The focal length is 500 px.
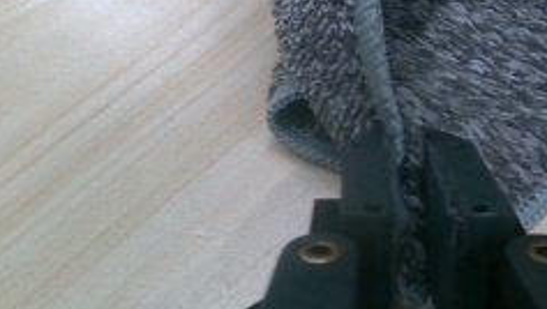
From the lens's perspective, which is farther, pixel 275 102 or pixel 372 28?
pixel 275 102

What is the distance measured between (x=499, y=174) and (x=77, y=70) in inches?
4.30

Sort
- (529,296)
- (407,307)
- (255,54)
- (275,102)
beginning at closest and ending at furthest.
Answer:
(529,296) < (407,307) < (275,102) < (255,54)

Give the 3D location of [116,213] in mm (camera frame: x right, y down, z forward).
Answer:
(-34, 13, 118)

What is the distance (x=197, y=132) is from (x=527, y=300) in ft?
0.289

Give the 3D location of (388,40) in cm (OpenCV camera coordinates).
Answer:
(2.6, -2.6, 10.9)

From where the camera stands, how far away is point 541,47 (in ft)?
0.355

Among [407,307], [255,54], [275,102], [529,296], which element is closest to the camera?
[529,296]

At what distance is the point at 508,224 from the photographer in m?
0.068

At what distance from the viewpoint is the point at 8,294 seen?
0.111m

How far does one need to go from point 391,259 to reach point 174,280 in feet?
0.173

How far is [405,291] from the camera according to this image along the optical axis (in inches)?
3.41

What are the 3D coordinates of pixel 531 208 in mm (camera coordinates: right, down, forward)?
(51, 11, 92)

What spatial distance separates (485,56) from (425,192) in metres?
0.041

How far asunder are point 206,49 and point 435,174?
81mm

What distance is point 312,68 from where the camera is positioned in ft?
0.316

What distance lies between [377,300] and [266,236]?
0.135 feet

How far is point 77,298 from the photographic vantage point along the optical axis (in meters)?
0.109

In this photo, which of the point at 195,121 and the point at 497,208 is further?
the point at 195,121

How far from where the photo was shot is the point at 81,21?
0.149 meters

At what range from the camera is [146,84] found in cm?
13.6

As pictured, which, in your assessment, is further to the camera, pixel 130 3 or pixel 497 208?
pixel 130 3

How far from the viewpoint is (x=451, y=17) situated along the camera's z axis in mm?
113
